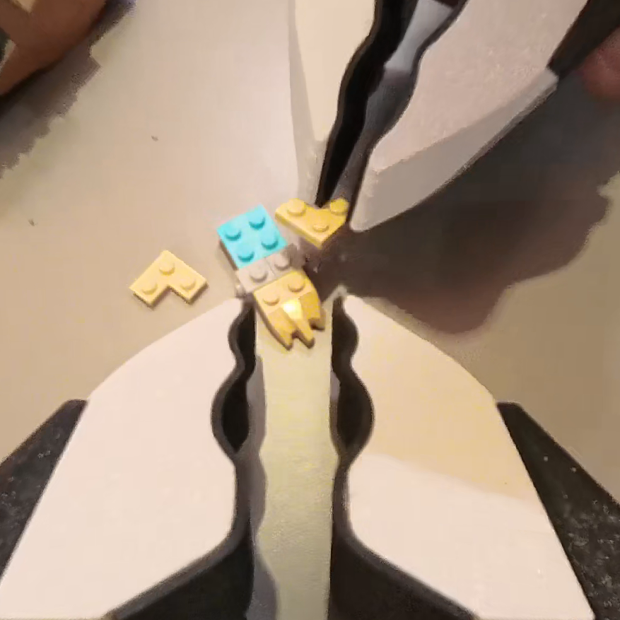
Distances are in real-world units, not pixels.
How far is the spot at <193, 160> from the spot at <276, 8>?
Estimated: 73 millimetres.

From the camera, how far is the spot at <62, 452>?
That's 81 millimetres.

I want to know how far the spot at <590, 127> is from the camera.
Somewhere near 200 millimetres.

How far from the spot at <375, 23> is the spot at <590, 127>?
I'd say 107 millimetres.

